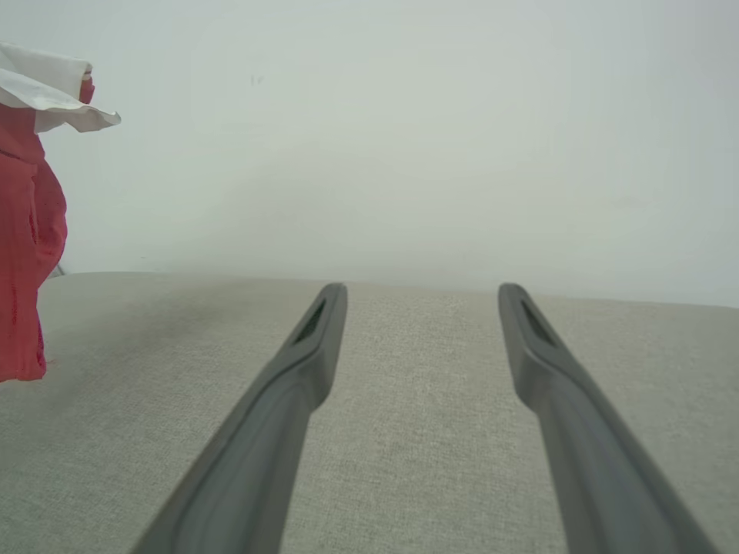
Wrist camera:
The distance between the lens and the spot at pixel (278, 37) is 549 mm.
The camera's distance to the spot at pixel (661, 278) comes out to 524 mm.
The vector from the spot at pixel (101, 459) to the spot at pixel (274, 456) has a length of 311 mm.
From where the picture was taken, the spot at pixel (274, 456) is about 67 mm away.
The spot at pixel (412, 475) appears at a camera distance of 248 mm.
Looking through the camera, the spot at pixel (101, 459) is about 297 mm away.
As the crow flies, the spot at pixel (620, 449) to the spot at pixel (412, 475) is 217 mm.
